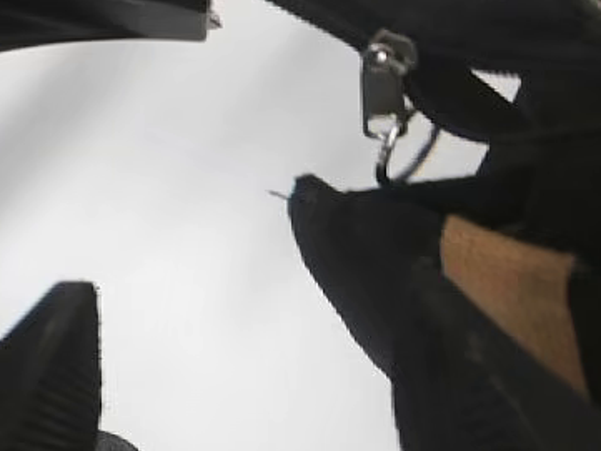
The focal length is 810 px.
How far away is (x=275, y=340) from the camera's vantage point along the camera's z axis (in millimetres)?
378

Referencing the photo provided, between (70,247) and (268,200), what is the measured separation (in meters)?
0.12

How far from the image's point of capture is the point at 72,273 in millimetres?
432

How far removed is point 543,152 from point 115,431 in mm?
299

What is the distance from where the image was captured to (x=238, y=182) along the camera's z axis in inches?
16.03

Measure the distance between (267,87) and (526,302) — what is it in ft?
0.92

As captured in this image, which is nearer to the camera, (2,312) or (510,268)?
(510,268)

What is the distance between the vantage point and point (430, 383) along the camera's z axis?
0.10 meters

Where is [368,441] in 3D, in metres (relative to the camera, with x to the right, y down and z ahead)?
(0.028, 0.089, 0.346)

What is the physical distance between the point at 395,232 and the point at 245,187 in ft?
0.79

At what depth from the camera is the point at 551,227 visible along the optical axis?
0.523 ft

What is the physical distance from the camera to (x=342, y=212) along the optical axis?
176 mm

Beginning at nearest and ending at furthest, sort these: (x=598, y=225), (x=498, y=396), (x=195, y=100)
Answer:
(x=498, y=396)
(x=598, y=225)
(x=195, y=100)

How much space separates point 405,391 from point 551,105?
0.289 ft

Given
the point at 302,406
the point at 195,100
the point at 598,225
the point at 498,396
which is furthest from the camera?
the point at 195,100

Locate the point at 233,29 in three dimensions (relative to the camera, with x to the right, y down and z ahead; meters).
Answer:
(-0.036, -0.105, 0.430)

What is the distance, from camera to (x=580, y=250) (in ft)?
0.51

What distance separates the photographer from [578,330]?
0.486 ft

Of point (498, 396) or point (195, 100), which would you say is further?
point (195, 100)

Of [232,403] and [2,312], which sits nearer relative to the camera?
[232,403]

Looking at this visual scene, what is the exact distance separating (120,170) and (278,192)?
96 mm

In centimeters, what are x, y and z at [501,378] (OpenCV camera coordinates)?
(2.1, 1.6, 9.1)

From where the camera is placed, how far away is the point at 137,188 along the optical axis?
42.9 cm
